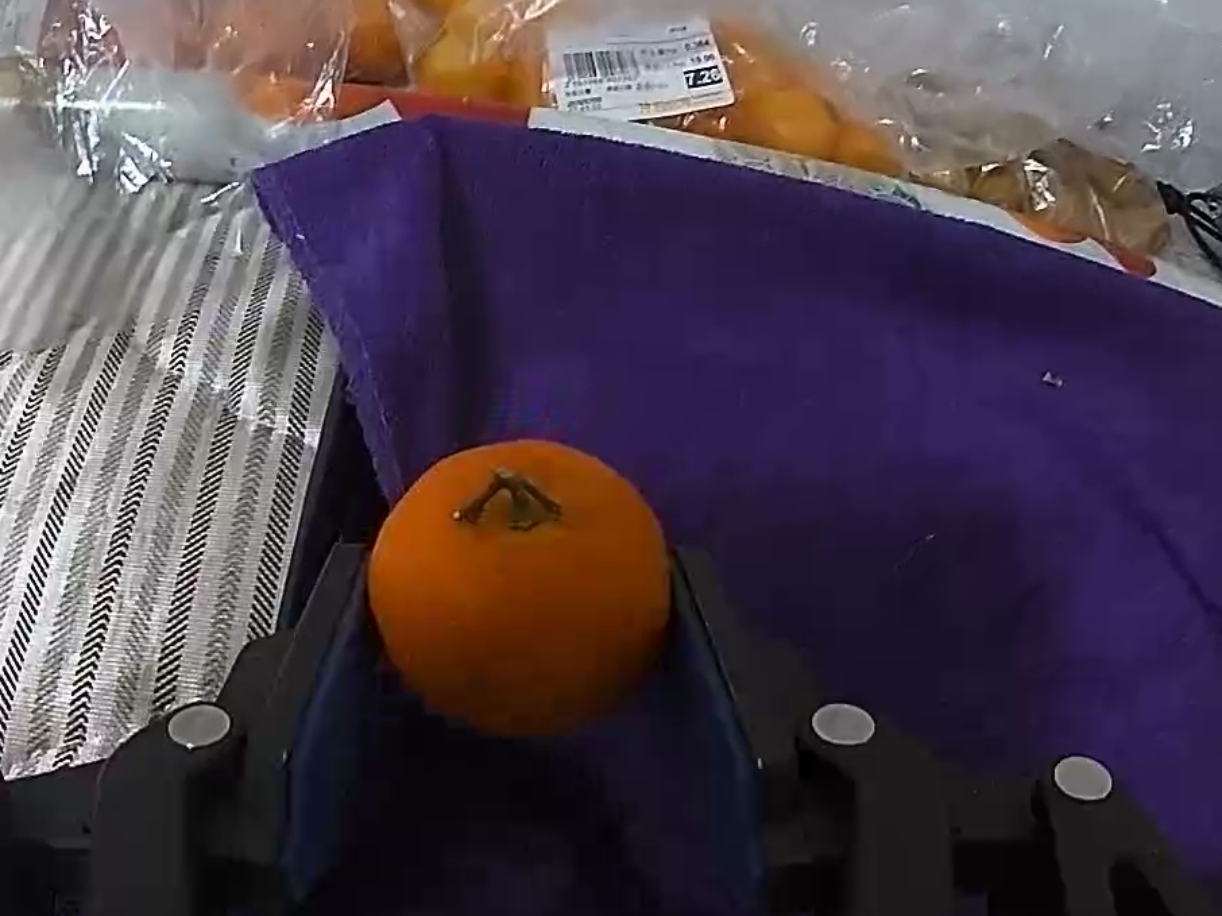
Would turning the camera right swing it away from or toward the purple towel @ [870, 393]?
toward
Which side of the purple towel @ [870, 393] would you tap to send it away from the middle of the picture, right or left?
left
